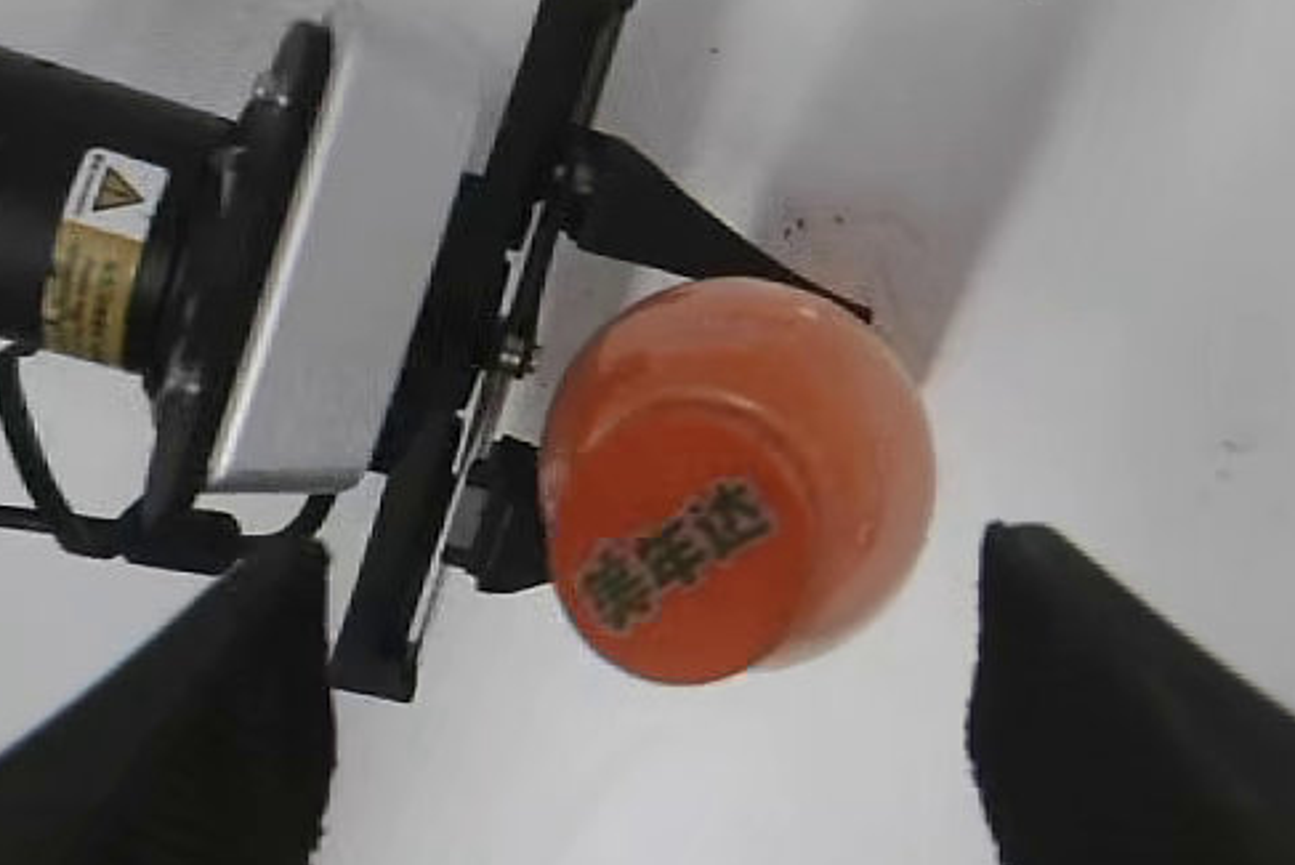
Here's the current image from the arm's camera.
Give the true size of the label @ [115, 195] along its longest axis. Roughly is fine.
Around 4 centimeters
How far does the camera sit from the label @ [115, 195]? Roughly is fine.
Around 25 centimeters
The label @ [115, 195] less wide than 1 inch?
Yes
